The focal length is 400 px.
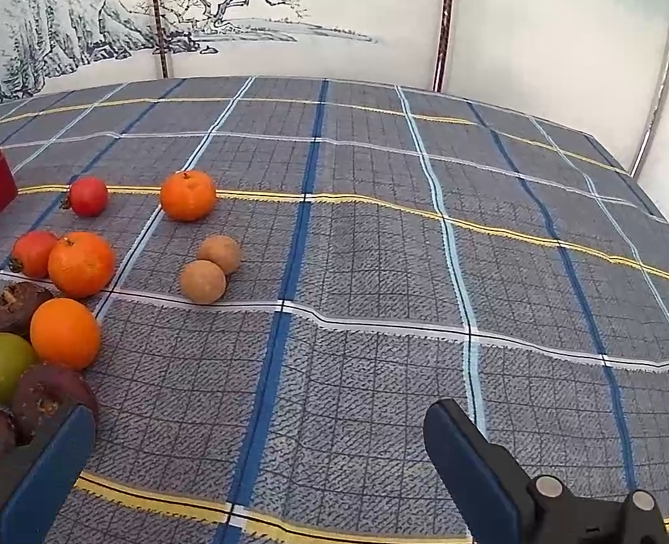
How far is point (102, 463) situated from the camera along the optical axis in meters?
0.137

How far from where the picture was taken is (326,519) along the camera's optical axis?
13.6cm

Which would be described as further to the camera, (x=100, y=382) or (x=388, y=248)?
(x=388, y=248)

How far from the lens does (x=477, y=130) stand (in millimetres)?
438

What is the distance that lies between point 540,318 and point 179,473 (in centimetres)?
22.1

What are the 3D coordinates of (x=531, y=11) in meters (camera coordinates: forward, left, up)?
(0.504, -0.356, 0.430)

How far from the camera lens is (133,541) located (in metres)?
0.113

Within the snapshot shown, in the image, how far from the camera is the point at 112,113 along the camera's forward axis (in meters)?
0.411

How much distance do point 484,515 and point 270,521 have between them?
9.3 centimetres

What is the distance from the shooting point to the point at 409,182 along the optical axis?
323 millimetres

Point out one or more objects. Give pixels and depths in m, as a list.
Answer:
- tabletop (392, 302): 0.222 m

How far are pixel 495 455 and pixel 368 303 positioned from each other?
0.145 m

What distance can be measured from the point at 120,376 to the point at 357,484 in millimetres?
124

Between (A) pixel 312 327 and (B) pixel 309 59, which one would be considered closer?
(A) pixel 312 327

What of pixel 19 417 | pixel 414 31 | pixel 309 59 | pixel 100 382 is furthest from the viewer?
pixel 309 59

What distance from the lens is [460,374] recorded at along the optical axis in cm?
19.3

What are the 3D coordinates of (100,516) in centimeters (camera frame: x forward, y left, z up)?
(11.9, 9.2, -10.2)

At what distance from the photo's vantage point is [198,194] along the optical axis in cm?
24.8
